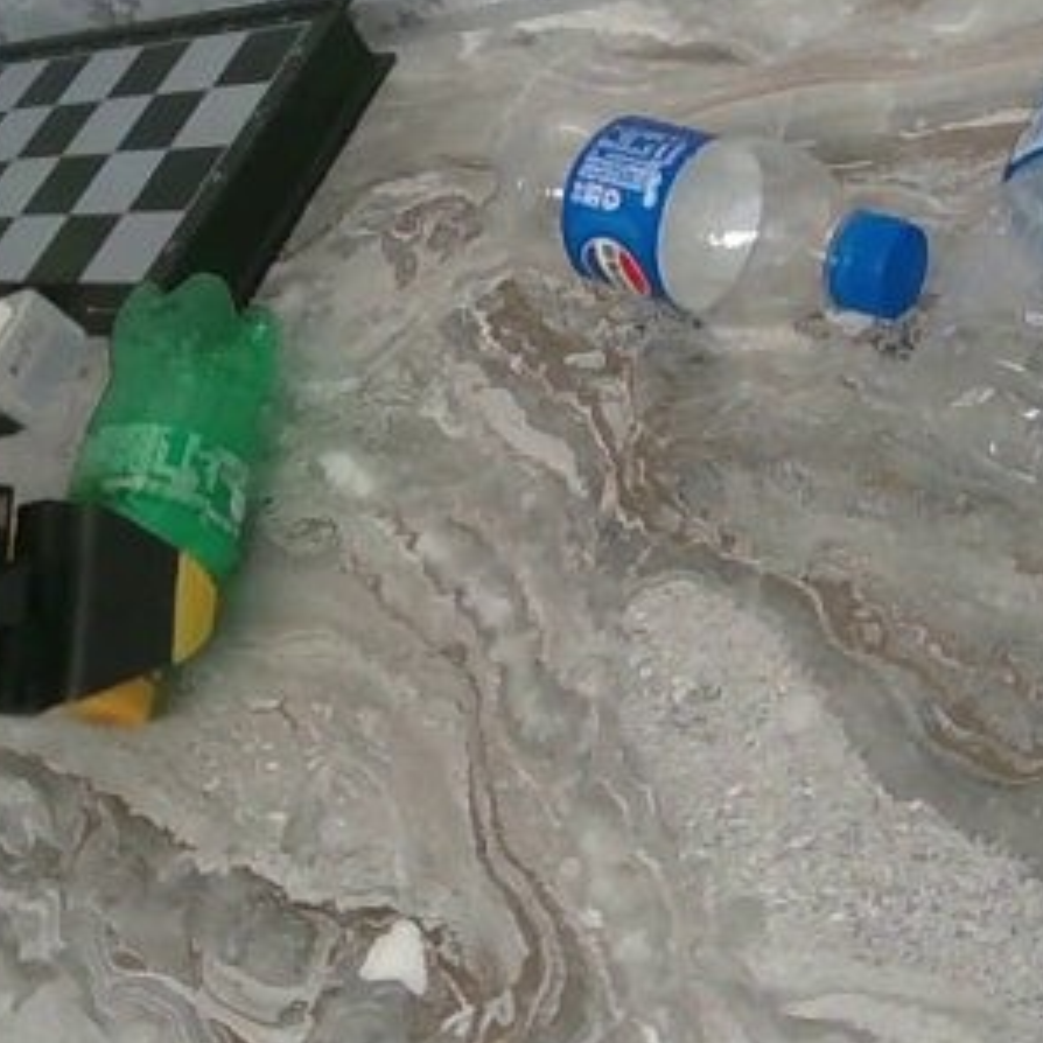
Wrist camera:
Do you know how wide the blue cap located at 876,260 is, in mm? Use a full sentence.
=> The width of the blue cap located at 876,260 is 29 mm.
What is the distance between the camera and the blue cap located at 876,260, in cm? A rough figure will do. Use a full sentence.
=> The blue cap located at 876,260 lies at roughly 40 cm from the camera.
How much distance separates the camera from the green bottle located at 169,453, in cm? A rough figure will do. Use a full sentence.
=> The green bottle located at 169,453 sits 46 cm from the camera.
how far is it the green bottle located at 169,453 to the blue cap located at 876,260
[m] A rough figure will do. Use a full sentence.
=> Measured in 3D, the distance from the green bottle located at 169,453 to the blue cap located at 876,260 is 0.24 m.
